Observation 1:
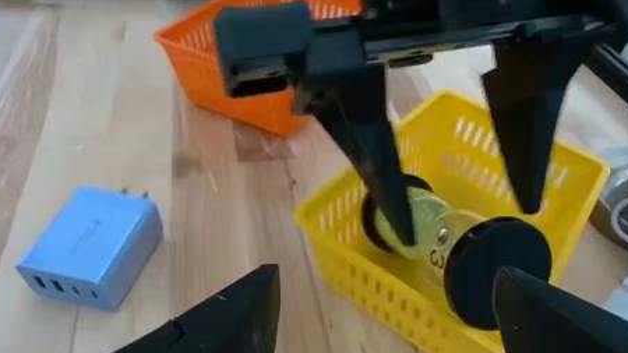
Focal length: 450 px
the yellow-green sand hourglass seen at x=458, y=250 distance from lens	17 cm.
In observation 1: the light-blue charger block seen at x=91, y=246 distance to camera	23 cm.
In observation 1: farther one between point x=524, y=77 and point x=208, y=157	Point x=208, y=157.
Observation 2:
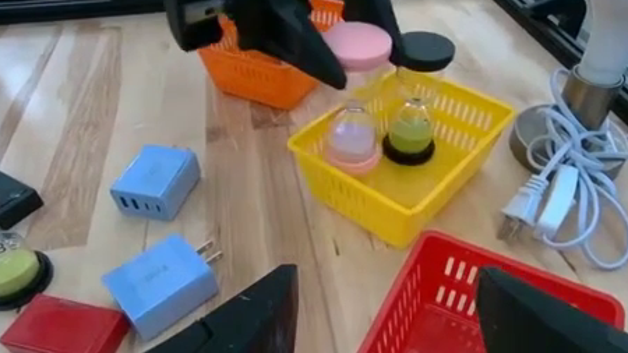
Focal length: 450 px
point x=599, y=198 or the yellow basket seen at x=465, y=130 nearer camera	Point x=599, y=198.
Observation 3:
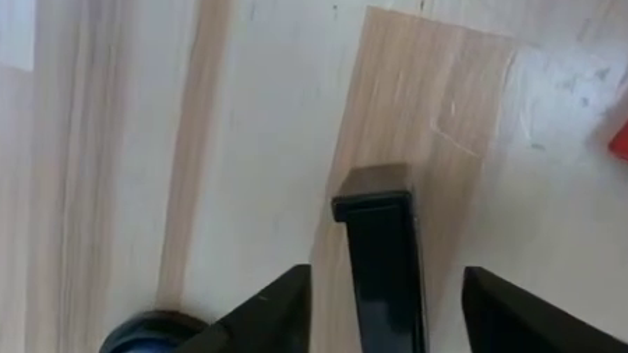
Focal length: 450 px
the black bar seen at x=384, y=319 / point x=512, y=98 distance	6 cm.
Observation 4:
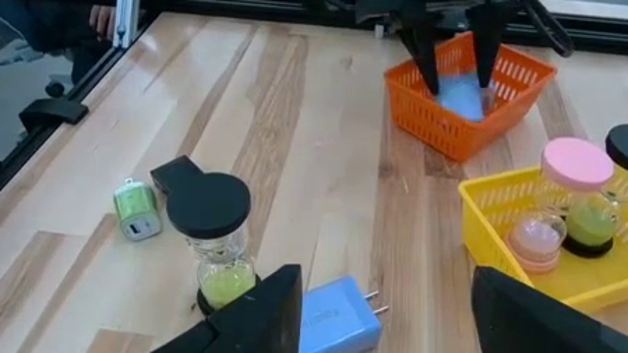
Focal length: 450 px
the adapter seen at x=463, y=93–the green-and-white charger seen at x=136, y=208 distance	33 cm.
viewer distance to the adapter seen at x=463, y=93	46 cm.
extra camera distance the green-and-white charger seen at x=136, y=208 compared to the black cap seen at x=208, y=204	9 cm.
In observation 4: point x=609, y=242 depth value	34 cm.
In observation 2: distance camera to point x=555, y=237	32 cm.
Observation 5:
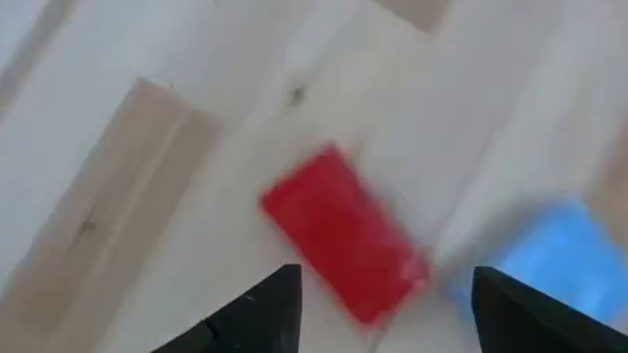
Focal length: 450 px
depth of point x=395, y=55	18 cm.
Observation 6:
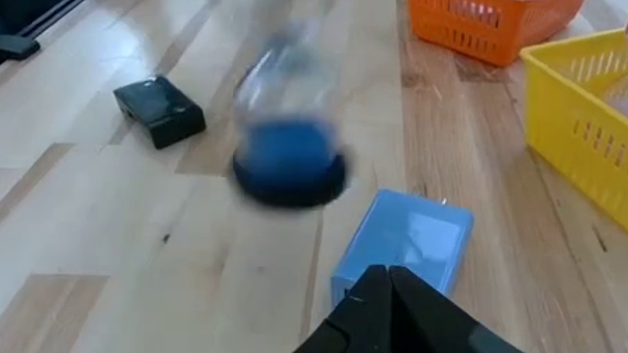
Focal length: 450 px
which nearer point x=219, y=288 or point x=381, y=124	Point x=219, y=288.
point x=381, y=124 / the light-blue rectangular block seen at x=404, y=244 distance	13 cm.
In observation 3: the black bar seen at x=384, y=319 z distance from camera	8 cm.
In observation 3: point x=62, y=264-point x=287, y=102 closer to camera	Point x=287, y=102.
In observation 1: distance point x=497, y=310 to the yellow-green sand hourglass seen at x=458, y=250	7 cm.
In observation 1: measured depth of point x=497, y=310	10 cm.
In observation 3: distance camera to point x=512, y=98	11 cm.
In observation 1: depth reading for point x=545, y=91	19 cm.
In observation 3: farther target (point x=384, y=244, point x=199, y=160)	Point x=199, y=160.
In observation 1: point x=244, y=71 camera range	16 cm.
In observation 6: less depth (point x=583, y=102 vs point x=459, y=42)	Point x=583, y=102.
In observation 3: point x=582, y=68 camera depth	10 cm.
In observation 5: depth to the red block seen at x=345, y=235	16 cm.
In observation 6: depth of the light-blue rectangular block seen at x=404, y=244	18 cm.
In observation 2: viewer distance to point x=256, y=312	8 cm.
